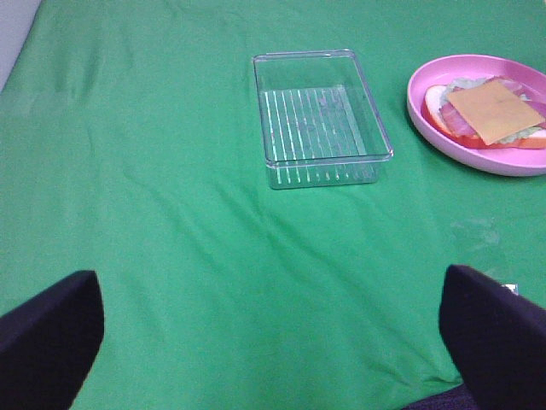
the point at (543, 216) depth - 45 cm
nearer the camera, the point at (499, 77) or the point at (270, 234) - the point at (270, 234)
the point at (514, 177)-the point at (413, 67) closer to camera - the point at (514, 177)
